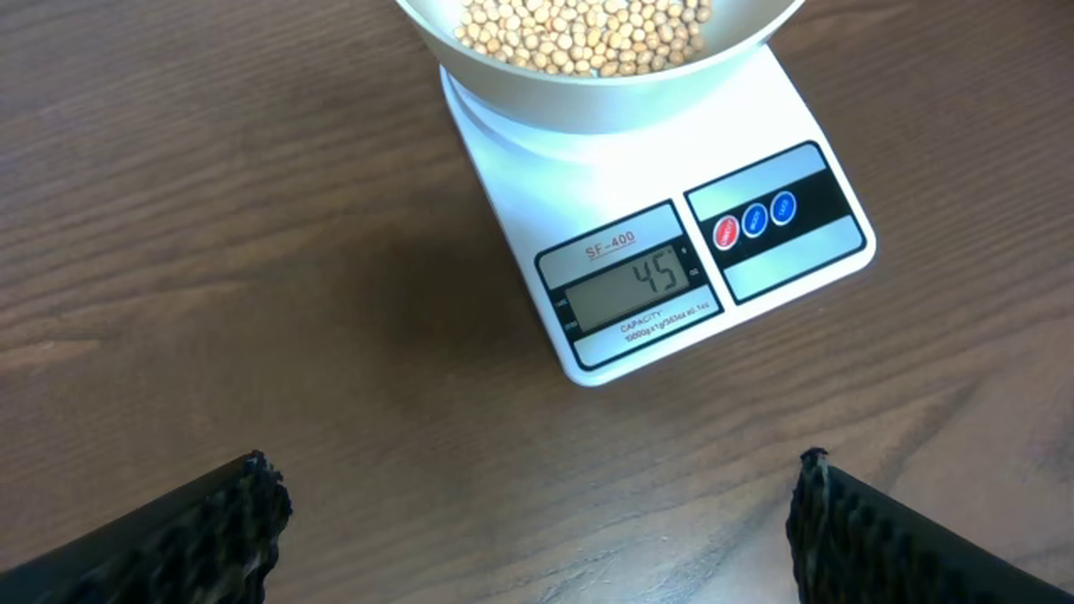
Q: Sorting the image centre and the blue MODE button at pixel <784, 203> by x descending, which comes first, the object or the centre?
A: the object
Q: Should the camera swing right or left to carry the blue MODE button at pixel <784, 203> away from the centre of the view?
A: left
